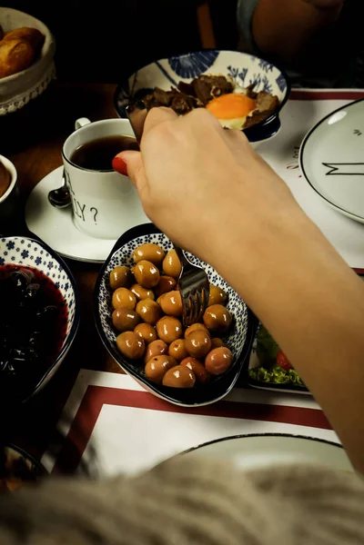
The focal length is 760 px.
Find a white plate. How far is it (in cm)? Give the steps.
Pixel: (274, 451)
Edges: (187, 451), (345, 453)
Size in the image = √((345 - 187)² + (453 - 451)²) = 158 px
Real size ≈ 11.3 cm
Distance = focal length × real size / size in the image = 760 × 11.3 / 158 = 54.4 cm
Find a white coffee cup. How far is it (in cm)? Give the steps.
Pixel: (100, 187)
Edges: (85, 117), (112, 238)
Size in the image = √((112 - 85)² + (238 - 117)²) = 124 px
Real size ≈ 11.6 cm
Distance = focal length × real size / size in the image = 760 × 11.6 / 124 = 71.1 cm
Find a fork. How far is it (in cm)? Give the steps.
Pixel: (189, 272)
Edges: (133, 104), (200, 319)
Size in the image = √((200 - 133)² + (319 - 104)²) = 225 px
Real size ≈ 18.6 cm
Distance = focal length × real size / size in the image = 760 × 18.6 / 225 = 62.8 cm
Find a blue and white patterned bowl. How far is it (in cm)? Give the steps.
Pixel: (136, 371)
Edges: (111, 252), (231, 387)
Size in the image = √((231 - 111)² + (387 - 252)²) = 181 px
Real size ≈ 14.5 cm
Distance = focal length × real size / size in the image = 760 × 14.5 / 181 = 60.9 cm
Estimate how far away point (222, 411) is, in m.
0.600
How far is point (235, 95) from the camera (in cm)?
91.2
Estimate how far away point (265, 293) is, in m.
0.475
